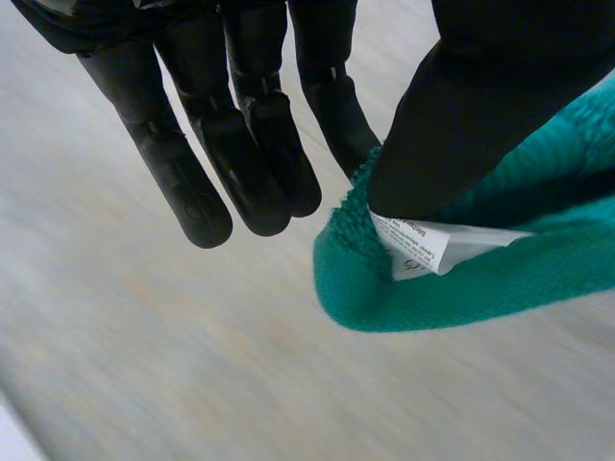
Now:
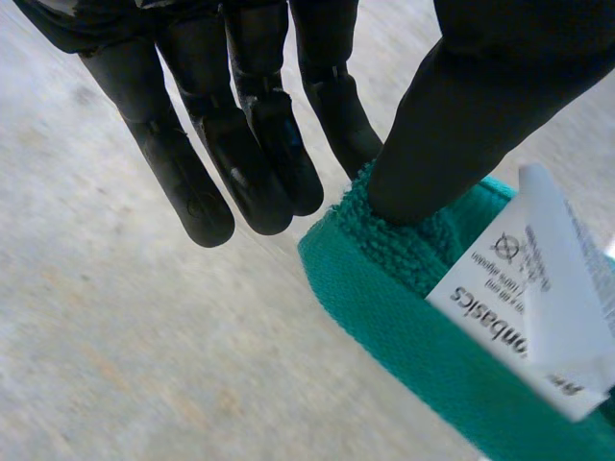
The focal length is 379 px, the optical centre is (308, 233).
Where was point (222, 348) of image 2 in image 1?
[261, 256]
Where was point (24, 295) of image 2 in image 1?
[39, 196]
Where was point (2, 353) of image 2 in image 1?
[16, 258]
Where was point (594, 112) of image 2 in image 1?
out of view
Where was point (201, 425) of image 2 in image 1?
[235, 348]
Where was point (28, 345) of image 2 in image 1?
[42, 249]
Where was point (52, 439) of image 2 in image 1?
[67, 353]
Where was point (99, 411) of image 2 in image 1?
[117, 325]
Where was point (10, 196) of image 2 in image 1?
[25, 91]
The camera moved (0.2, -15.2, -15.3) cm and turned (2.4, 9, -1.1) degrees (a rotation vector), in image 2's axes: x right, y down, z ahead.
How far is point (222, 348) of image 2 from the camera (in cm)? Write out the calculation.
In image 1: (261, 256)
Lens distortion: small
Corrected for the turn = (261, 256) rotated by (-2.4, -9, 1.1) degrees = (198, 272)
Shift in y = 272 - 348 = -76 px
Pixels from centre = 272 - 233 = 39 px
Depth = (focal length × move down - pixels from centre × move ahead) / shift = (379 × (-15.2) - 39 × (-15.3)) / (-76) = (-5760.8 - (-596.7)) / (-76) = -5164.1 / (-76) = 67.9 cm
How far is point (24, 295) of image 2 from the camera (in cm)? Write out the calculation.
In image 1: (39, 196)
Lens distortion: small
Corrected for the turn = (39, 196) rotated by (-2.4, -9, 1.1) degrees = (-61, 201)
Shift in y = 201 - 295 = -94 px
Pixels from centre = 201 - 233 = -32 px
Depth = (focal length × move down - pixels from centre × move ahead) / shift = (379 × (-15.2) - (-32) × (-15.3)) / (-94) = (-5760.8 - 489.6) / (-94) = -6250.4 / (-94) = 66.5 cm
